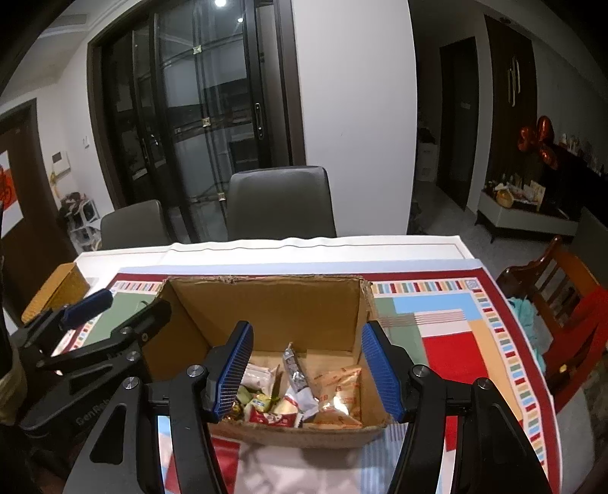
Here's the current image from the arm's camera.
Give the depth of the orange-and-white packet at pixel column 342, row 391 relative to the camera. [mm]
224
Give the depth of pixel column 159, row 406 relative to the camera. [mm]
61
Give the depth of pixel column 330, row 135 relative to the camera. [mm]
1056
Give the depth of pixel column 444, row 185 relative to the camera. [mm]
2737
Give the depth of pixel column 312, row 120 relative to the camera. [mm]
1015
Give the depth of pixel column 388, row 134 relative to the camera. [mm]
1020
